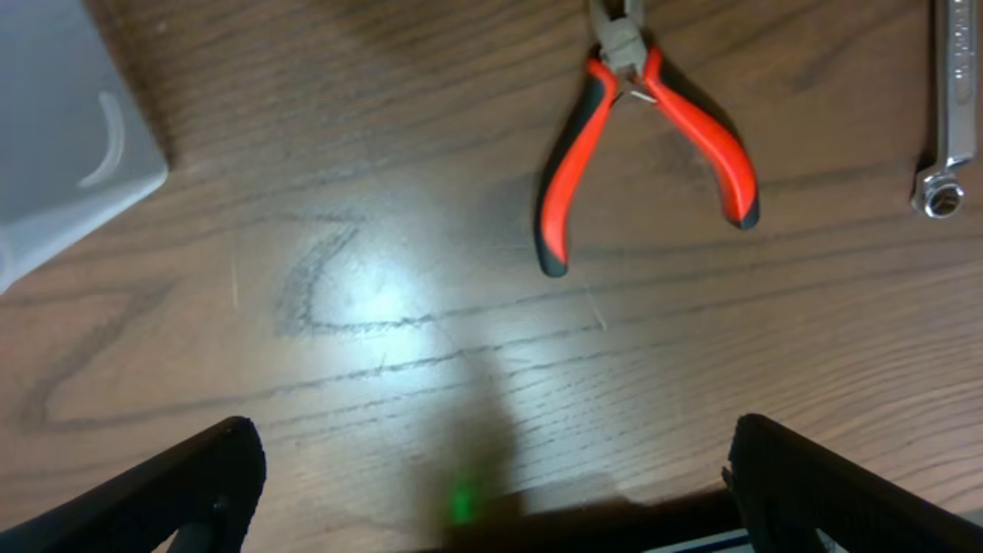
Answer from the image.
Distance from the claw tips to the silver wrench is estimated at 0.221 metres.
